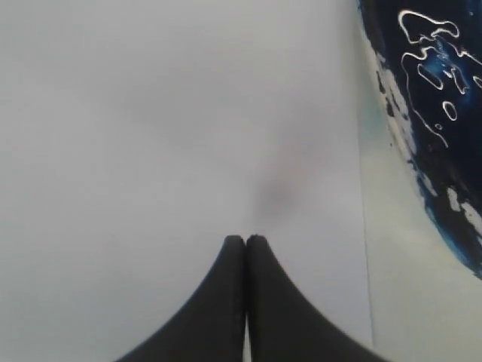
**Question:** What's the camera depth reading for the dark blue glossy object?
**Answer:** 0.177 m.

